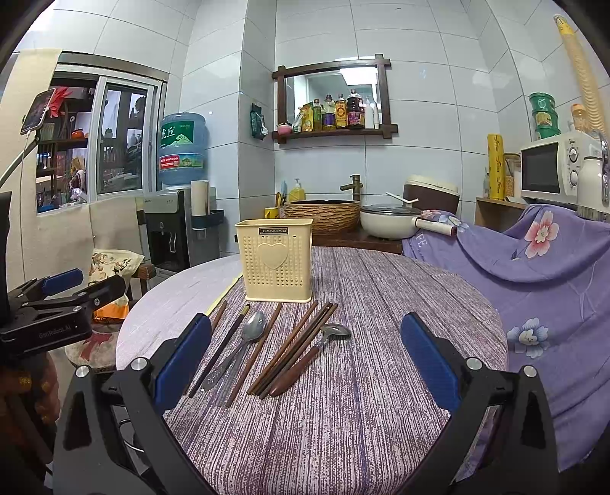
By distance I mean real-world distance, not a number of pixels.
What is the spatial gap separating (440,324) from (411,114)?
1.253 metres

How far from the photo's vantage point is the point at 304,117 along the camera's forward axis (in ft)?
4.101

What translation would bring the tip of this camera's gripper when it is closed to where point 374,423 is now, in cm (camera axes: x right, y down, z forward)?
(6.8, 13.8, 4.5)

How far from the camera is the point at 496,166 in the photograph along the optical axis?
2.811 ft

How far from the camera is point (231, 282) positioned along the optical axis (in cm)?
54.4

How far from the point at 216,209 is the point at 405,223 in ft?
3.147

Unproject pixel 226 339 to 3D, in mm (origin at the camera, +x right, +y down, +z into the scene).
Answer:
(-118, 141, 323)

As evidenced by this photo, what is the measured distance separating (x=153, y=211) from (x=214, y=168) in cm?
40.5

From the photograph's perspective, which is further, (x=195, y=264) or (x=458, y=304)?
(x=195, y=264)

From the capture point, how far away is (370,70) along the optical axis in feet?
3.653

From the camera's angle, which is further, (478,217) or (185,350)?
(478,217)

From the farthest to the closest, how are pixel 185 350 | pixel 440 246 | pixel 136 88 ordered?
pixel 136 88, pixel 440 246, pixel 185 350

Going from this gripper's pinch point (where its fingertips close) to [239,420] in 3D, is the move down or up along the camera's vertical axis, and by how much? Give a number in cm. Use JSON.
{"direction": "down", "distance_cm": 14.0}

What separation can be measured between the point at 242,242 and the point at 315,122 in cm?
110.4

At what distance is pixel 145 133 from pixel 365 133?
4.208ft

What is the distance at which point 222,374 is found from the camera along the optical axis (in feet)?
0.821

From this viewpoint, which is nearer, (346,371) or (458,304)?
(346,371)

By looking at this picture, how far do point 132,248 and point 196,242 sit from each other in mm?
394

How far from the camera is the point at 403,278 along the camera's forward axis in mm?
534

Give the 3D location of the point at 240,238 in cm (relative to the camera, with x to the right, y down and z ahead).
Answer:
(-11.9, -1.4, 42.5)

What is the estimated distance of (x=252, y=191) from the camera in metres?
1.272

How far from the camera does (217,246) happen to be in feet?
4.135

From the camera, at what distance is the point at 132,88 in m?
0.847

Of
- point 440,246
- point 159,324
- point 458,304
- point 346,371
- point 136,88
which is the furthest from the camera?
point 136,88

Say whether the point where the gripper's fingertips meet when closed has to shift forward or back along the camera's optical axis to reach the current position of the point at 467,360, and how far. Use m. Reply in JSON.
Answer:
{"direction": "back", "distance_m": 0.065}

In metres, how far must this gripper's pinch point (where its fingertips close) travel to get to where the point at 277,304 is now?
0.318

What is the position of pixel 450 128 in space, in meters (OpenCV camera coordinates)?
(0.844, -0.685, 1.047)
